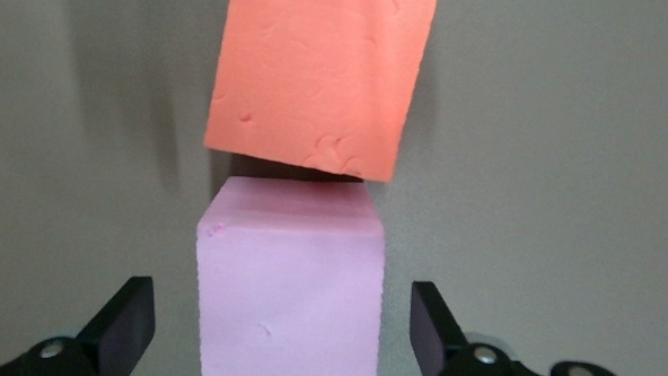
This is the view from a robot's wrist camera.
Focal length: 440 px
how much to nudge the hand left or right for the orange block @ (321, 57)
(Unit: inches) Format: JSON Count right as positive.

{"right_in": 0.5}

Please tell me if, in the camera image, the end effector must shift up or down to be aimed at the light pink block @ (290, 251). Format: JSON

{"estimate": "up"}

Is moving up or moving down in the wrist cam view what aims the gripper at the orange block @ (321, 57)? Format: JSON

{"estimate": "up"}

